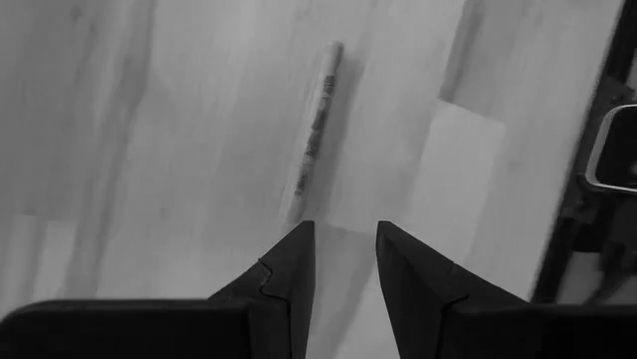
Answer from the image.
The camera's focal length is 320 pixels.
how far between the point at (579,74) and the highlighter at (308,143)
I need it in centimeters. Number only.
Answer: 16
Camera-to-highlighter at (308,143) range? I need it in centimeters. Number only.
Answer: 14
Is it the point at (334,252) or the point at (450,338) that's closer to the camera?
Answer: point at (450,338)
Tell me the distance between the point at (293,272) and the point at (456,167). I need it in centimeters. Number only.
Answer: 12
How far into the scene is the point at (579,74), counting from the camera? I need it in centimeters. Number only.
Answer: 18
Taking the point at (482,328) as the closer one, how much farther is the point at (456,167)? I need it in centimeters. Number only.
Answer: 12
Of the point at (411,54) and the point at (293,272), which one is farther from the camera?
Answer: point at (411,54)
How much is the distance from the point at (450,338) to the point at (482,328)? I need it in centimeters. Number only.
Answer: 1
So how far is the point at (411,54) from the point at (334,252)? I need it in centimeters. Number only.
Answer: 10
